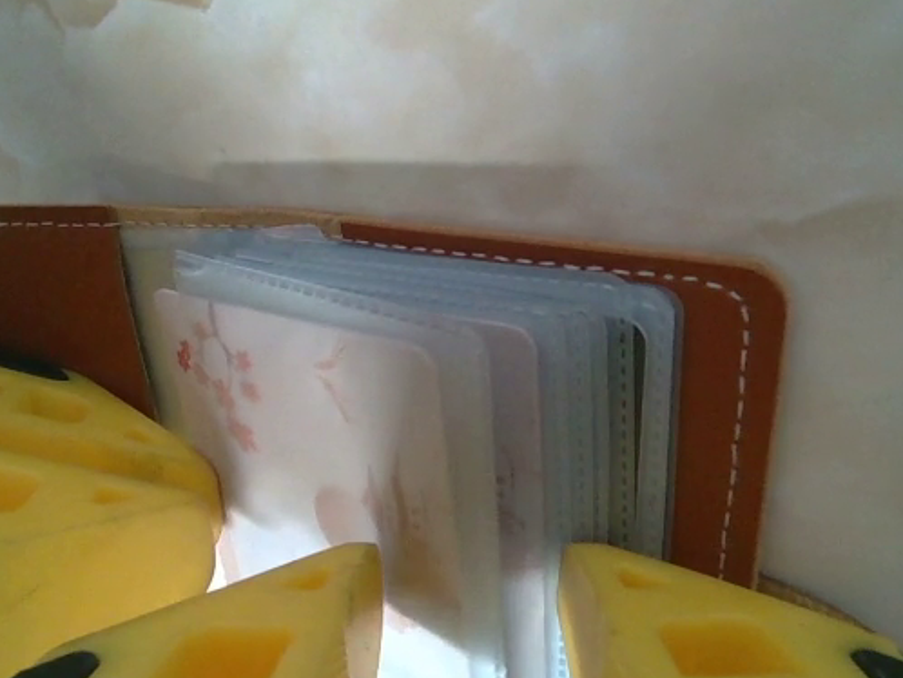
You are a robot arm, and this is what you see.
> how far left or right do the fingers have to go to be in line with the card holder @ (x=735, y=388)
Right 2.8 centimeters
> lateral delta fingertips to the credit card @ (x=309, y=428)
Left 2.3 centimeters
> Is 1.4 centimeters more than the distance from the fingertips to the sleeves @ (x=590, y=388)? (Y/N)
N
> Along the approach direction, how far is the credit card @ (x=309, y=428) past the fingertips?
~1.1 centimeters
